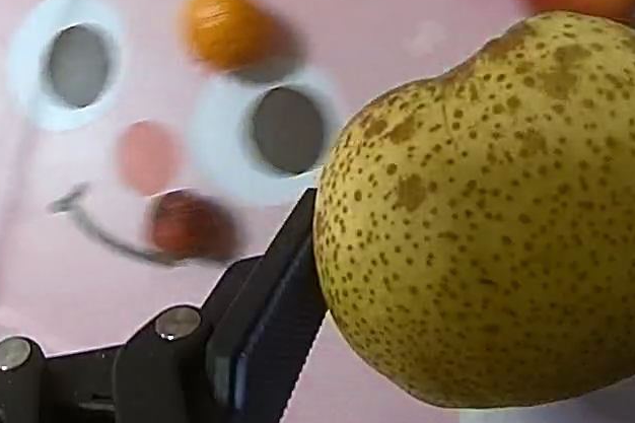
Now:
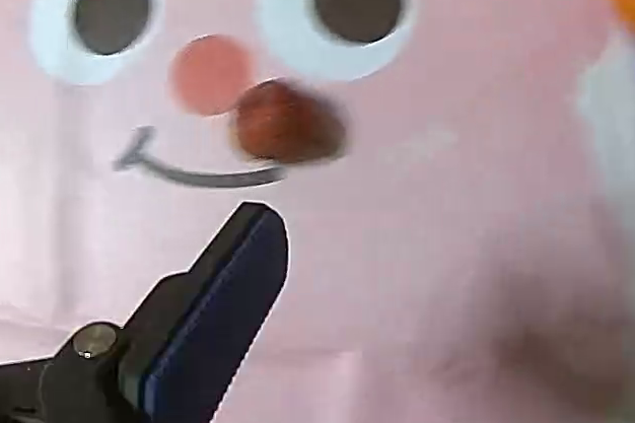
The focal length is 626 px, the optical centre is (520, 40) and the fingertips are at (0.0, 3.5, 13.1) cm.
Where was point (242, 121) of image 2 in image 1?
[158, 213]
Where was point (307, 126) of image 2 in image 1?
[209, 235]
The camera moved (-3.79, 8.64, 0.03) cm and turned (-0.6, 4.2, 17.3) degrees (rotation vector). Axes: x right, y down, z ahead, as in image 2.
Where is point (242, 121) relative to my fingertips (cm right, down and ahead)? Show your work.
Match in image 1: (158, 213)
Lens distortion: too large to triangulate
Depth by eye: about 20.6 cm
Right of the camera: about -9.9 cm
Down from the camera: about 2.9 cm
From the fingertips = (right, down, depth) - fingertips = (-9.9, 2.9, 20.6) - (0.0, 3.5, 13.1) = (-9.9, -0.6, 7.5) cm
Between the fingers? no
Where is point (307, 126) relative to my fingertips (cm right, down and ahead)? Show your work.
Match in image 1: (209, 235)
Lens distortion: too large to triangulate
Depth by eye: about 23.3 cm
Right of the camera: about -8.3 cm
Down from the camera: about 3.4 cm
From the fingertips = (right, down, depth) - fingertips = (-8.3, 3.4, 23.3) - (0.0, 3.5, 13.1) = (-8.3, -0.1, 10.2) cm
Between the fingers? no
